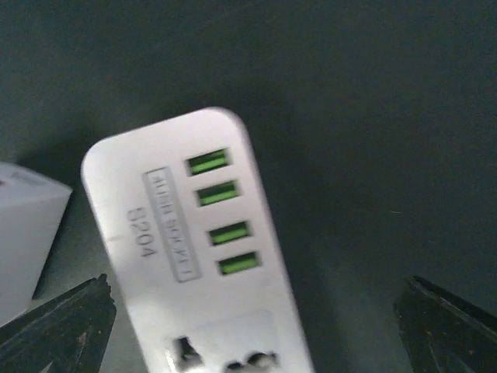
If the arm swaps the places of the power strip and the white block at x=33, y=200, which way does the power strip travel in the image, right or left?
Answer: left
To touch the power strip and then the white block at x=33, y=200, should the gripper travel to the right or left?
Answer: left
